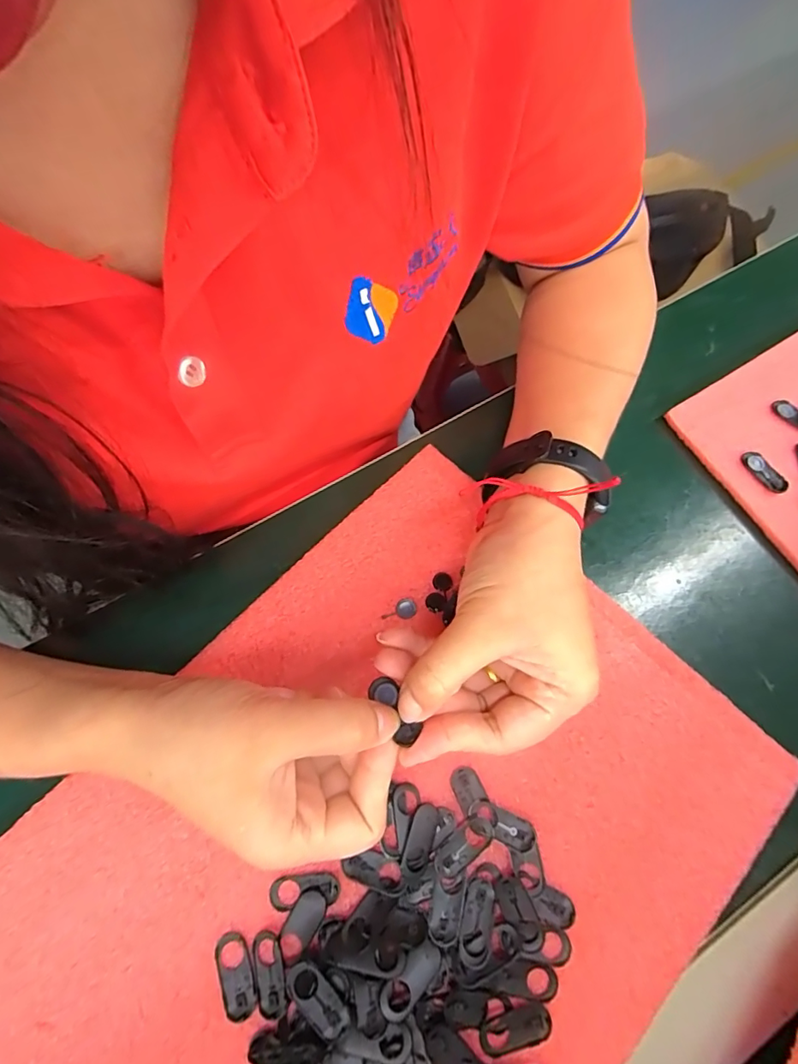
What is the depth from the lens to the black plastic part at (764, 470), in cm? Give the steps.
Edge pixels: (744, 453), (784, 492)
Actual span across the line of sight ≈ 3.5 cm
Span in pixels = sqrt((784 - 744)^2 + (492 - 453)^2) = 56 px
Focal length ≈ 490 px
Depth = focal length * actual span / span in pixels = 490 * 3.5 / 56 = 30.6 cm
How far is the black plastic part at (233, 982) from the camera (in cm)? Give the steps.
Edge pixels: (228, 932), (244, 1020)
Actual span across the line of sight ≈ 3.9 cm
Span in pixels = sqrt((244 - 228)^2 + (1020 - 932)^2) = 89 px
Depth = focal length * actual span / span in pixels = 490 * 3.9 / 89 = 21.5 cm
